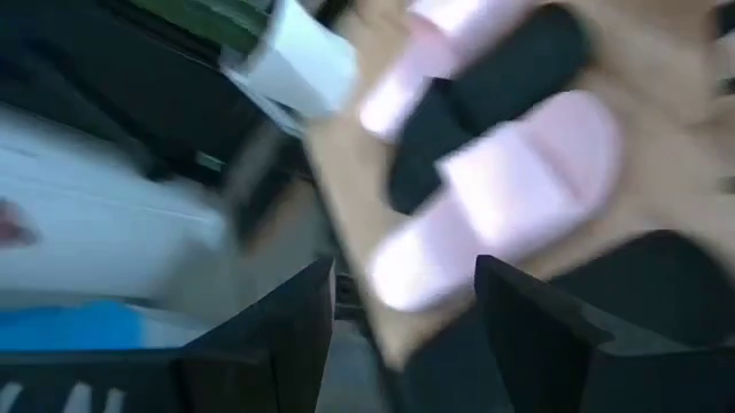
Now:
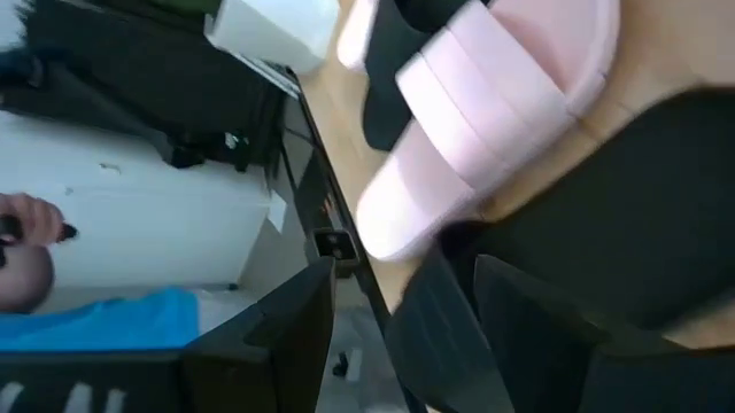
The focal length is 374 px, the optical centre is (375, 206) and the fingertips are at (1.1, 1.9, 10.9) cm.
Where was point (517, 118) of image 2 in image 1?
[540, 215]
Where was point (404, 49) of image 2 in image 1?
[444, 140]
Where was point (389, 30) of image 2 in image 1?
[430, 121]
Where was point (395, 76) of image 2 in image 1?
[435, 161]
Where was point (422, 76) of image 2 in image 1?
[465, 169]
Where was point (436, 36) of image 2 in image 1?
[479, 140]
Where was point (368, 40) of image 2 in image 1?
[403, 120]
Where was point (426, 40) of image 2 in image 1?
[468, 140]
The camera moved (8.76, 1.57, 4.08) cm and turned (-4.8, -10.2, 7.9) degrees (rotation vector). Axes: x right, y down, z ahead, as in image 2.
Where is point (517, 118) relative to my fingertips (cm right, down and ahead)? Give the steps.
Same point in image 1: (540, 215)
Lens distortion: small
With the camera's turn undone = (540, 215) rotated by (4.8, 10.2, -7.9) degrees = (625, 153)
Parallax in x = 625 - 517 = 108 px
Pixels from centre = 625 - 375 = 250 px
Depth = (focal length · move right - pixels from centre · move ahead) / parallax = (374 · 8.76 - 250 · 4.08) / 108 = (3276.24 - 1020) / 108 = 2256.24 / 108 = 20.9 cm
Right of the camera = (x - centre x) · depth / focal length = (517 - 375) · 20.9 / 374 = 7.9 cm
Down from the camera = (y - centre y) · depth / focal length = (118 - 206) · 20.9 / 374 = -4.9 cm
From the fingertips = (right, down, depth) - fingertips = (7.9, -4.9, 20.9) - (1.1, 1.9, 10.9) = (6.8, -6.8, 10.0) cm
If I closed now, would that point be between the fingertips? no
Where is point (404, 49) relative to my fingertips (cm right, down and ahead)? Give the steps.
Same point in image 1: (444, 140)
Lens distortion: small
With the camera's turn undone = (444, 140) rotated by (4.8, 10.2, -7.9) degrees = (505, 89)
Parallax in x = 505 - 404 = 101 px
Pixels from centre = 505 - 375 = 130 px
Depth = (focal length · move right - pixels from centre · move ahead) / parallax = (374 · 8.76 - 130 · 4.08) / 101 = (3276.24 - 530.4) / 101 = 2745.84 / 101 = 27.2 cm
Right of the camera = (x - centre x) · depth / focal length = (404 - 375) · 27.2 / 374 = 2.1 cm
Down from the camera = (y - centre y) · depth / focal length = (49 - 206) · 27.2 / 374 = -11.4 cm
From the fingertips = (right, down, depth) - fingertips = (2.1, -11.4, 27.2) - (1.1, 1.9, 10.9) = (1.0, -13.3, 16.3) cm
If I closed now, would that point be between the fingertips? no
